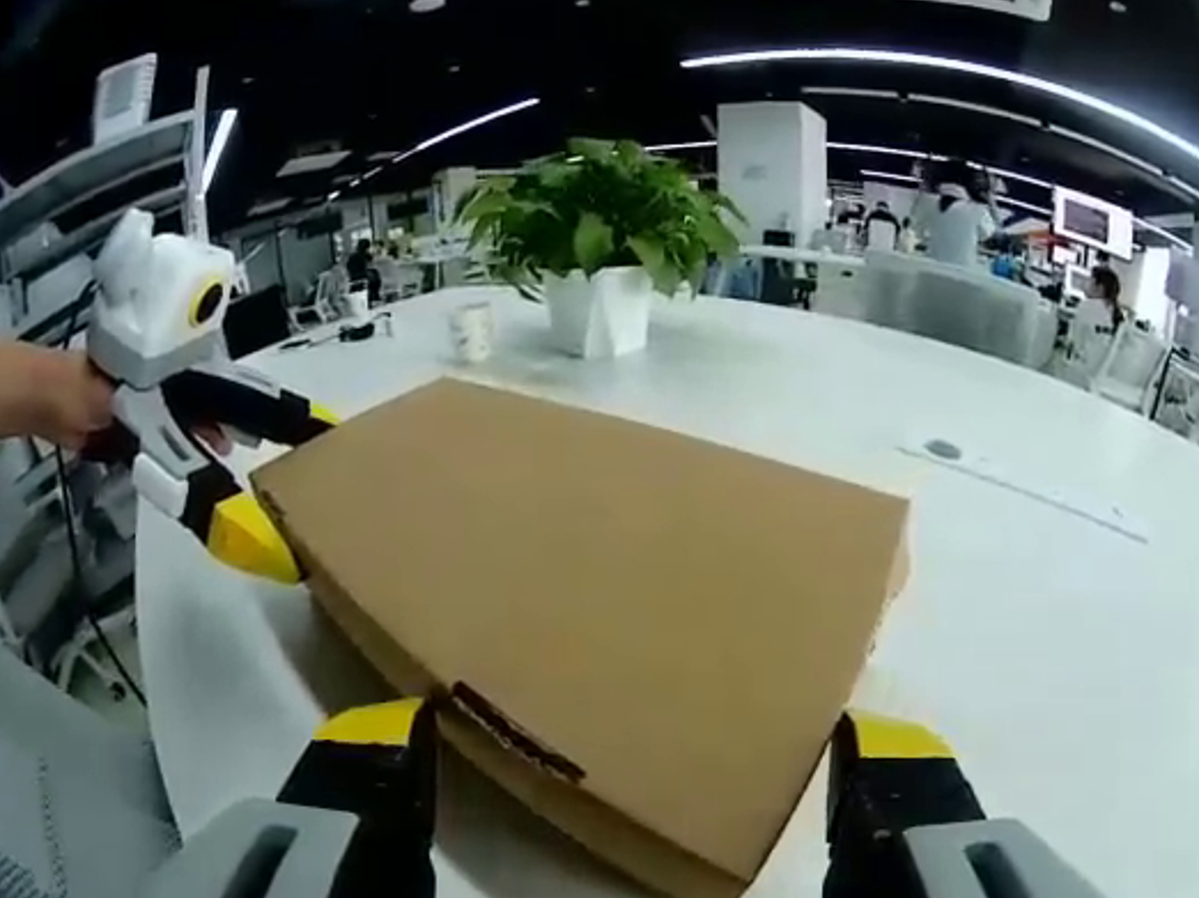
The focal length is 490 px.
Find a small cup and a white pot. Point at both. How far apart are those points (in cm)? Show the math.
Small cup: at (472, 324), depth ≈ 64.2 cm
White pot: at (598, 318), depth ≈ 61.4 cm
Difference across the image ≈ 18.4 cm
Depth difference = 64.2 − 61.4 = 2.8 cm
Total distance = √(difference across the image² + depth difference²) = √(18.4² + 2.8²) = 18.6 cm
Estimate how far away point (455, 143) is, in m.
4.842
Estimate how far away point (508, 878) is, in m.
0.130
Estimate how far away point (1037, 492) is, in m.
0.331
